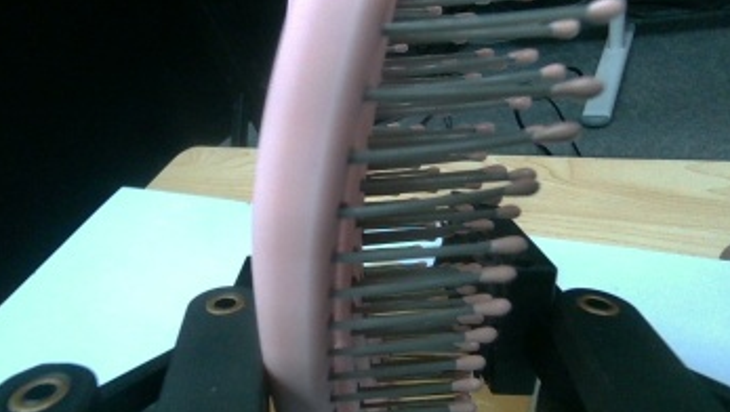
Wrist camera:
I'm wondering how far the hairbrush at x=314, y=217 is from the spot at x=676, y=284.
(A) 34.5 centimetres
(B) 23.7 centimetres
B
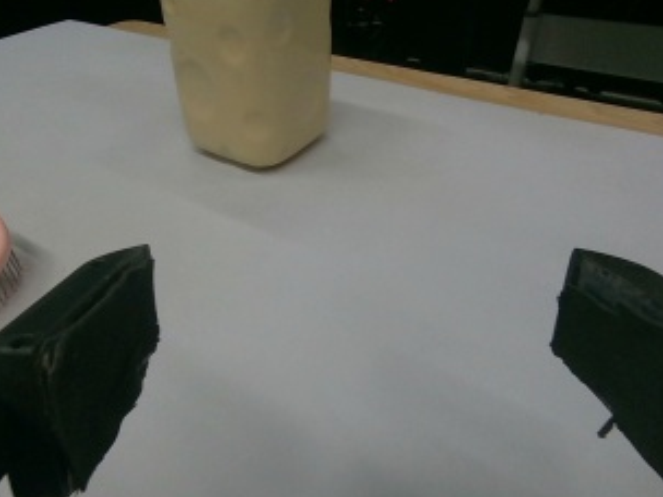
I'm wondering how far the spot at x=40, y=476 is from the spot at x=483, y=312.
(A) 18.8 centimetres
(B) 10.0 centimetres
A
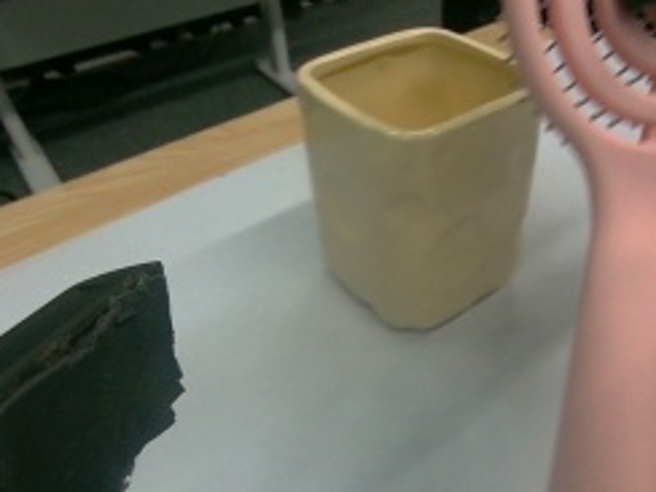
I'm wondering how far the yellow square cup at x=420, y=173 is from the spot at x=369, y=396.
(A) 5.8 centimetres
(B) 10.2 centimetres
B
